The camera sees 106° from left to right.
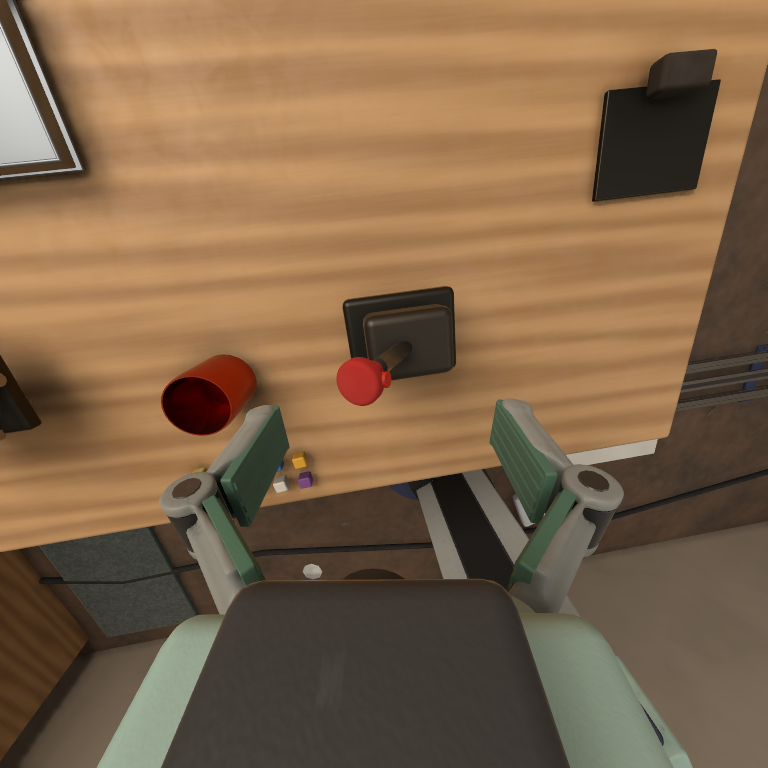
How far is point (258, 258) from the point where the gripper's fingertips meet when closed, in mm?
319

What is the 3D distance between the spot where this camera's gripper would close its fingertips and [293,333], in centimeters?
29.6

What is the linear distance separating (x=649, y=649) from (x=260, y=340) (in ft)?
7.08

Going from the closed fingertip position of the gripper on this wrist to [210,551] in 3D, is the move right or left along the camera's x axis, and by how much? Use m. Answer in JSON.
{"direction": "left", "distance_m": 0.048}

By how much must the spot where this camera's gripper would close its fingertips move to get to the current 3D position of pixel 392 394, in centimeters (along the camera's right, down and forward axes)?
(1.1, -0.2, 30.1)

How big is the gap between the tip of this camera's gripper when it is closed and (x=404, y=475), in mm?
381

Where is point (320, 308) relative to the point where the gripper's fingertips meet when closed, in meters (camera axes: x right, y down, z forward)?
(-0.086, -0.118, 0.247)

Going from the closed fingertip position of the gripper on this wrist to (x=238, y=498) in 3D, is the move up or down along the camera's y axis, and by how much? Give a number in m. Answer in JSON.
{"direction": "down", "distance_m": 0.020}

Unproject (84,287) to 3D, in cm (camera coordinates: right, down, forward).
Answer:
(-35.8, -11.5, 34.5)

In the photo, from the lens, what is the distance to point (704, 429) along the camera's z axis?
5.085 feet

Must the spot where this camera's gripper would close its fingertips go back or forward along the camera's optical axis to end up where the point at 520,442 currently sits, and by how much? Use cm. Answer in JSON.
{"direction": "back", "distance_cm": 3.0}

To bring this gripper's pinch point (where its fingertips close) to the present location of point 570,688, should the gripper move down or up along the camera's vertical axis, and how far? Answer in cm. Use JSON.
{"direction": "down", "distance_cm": 2.3}

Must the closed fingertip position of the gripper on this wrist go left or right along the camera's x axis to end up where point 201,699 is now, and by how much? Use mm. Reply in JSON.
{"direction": "left", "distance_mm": 17}

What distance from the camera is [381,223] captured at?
355 millimetres

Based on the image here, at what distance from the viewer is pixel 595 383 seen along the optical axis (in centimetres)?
46.7

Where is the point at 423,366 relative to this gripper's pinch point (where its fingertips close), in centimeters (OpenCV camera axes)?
(3.9, -3.6, 16.3)

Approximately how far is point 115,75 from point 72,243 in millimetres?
176

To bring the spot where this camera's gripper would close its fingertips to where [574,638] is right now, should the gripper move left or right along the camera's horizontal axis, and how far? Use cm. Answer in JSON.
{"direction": "right", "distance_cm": 2.7}

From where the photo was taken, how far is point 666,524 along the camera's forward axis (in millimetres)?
1782

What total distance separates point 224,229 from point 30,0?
228mm
